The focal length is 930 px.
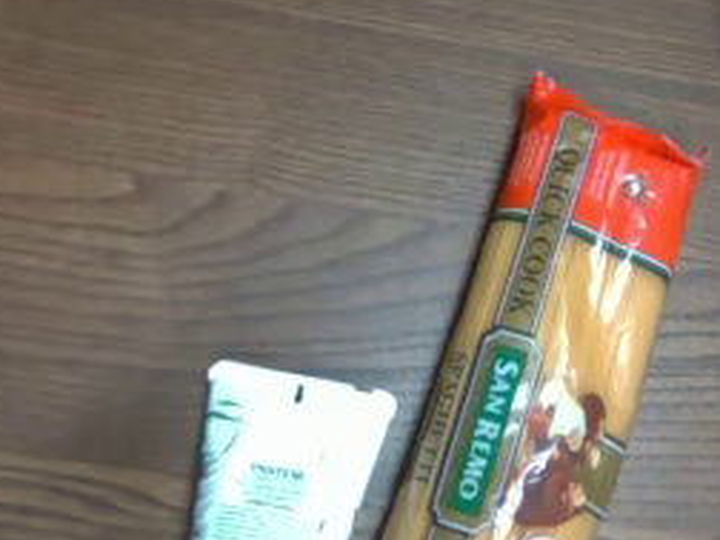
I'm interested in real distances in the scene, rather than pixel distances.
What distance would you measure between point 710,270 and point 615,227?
0.235 ft

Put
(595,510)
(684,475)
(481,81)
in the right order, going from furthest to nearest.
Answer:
1. (481,81)
2. (684,475)
3. (595,510)

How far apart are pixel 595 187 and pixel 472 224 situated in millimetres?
60

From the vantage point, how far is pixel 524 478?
0.35m

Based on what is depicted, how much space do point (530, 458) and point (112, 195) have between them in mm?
209

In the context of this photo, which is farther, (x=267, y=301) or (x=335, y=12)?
(x=335, y=12)

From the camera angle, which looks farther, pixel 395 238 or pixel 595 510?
pixel 395 238

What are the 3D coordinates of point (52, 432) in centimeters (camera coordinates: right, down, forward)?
(-12.2, 6.5, 38.7)

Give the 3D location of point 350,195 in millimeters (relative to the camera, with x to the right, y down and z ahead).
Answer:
(-3, -33, 417)

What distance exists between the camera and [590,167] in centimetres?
38.7

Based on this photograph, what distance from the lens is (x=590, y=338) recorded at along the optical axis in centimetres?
36.4

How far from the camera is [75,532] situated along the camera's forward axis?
0.38 meters

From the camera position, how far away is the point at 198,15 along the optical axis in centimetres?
43.3

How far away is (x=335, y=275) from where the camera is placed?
0.41 meters

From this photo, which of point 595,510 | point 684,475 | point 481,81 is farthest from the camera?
point 481,81

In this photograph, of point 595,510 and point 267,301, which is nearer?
point 595,510

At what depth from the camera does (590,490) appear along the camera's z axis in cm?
35.4

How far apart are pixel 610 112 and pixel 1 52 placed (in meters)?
0.28

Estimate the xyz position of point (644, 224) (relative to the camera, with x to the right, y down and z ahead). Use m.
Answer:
(0.120, -0.019, 0.382)

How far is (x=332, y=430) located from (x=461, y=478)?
5.7 cm

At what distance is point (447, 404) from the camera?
0.37m

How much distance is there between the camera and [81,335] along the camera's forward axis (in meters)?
0.40
